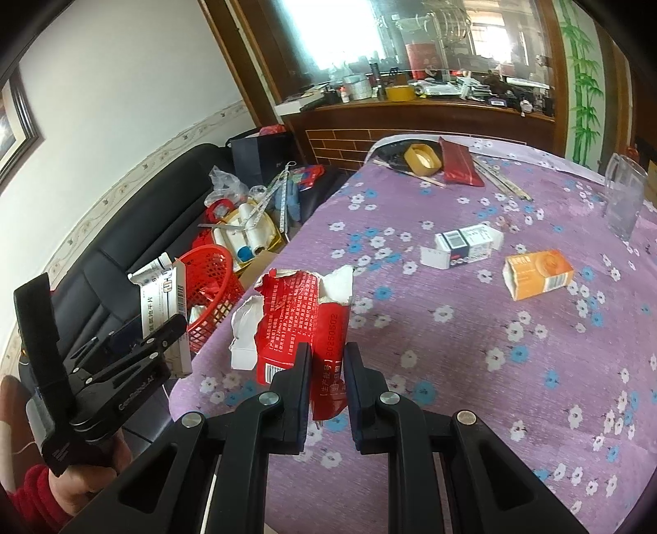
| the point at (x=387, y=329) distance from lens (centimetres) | 28.2 |
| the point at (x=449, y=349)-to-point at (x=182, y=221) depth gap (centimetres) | 83.7 |
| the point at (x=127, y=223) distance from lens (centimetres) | 91.3 |
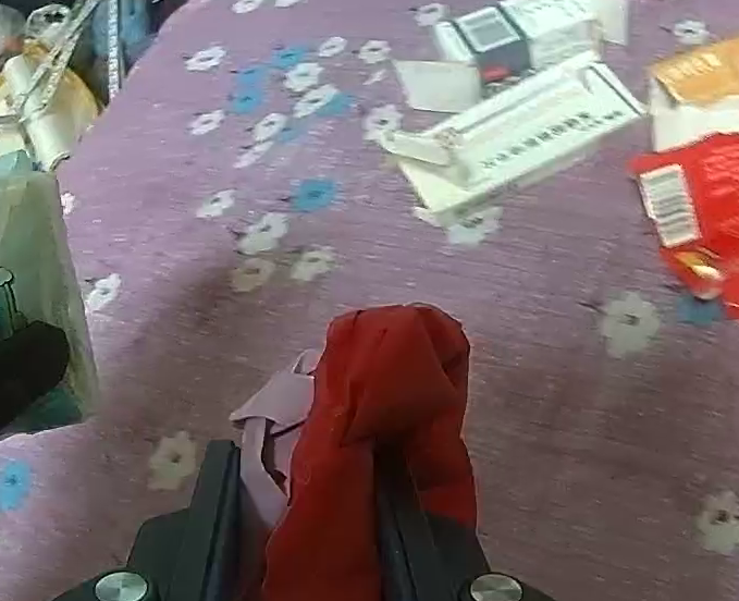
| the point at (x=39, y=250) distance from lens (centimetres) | 16.6 |
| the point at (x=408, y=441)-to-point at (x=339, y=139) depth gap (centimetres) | 22.9 |
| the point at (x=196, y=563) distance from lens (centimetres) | 8.4 |
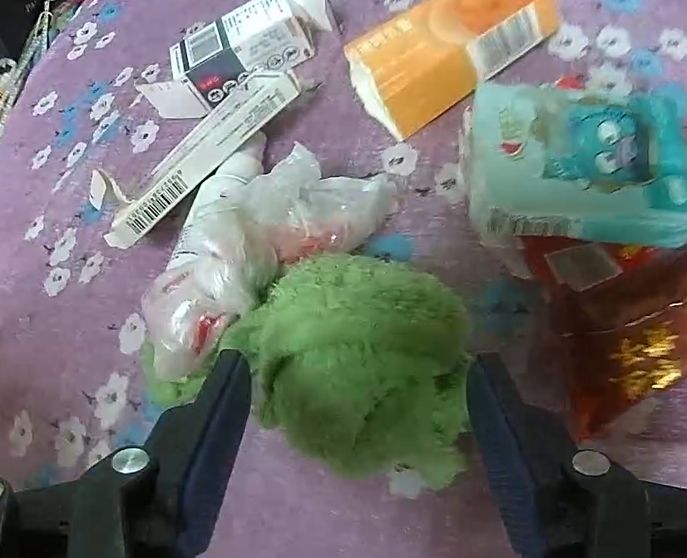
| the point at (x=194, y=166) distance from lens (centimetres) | 22.8 |
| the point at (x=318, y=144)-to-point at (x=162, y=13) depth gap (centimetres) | 11.4 |
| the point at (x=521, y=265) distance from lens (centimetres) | 18.3 |
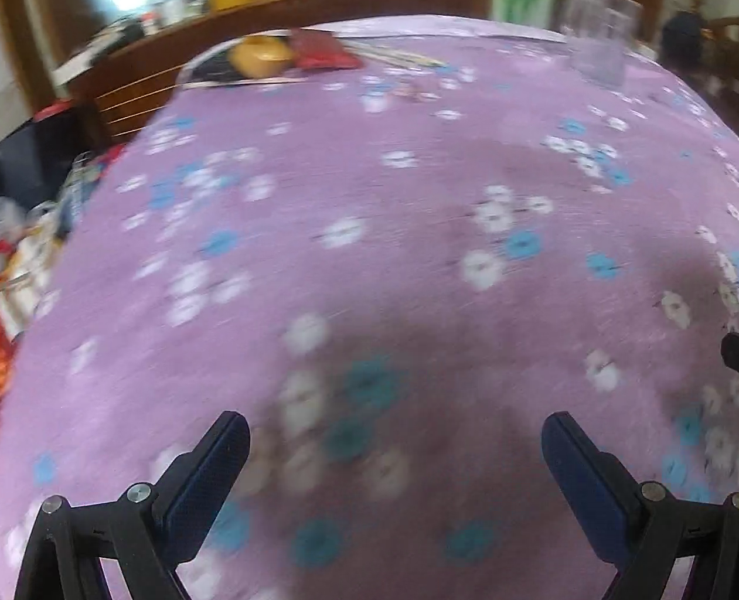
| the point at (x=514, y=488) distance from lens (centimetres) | 12.1 |
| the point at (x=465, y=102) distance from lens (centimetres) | 30.1 |
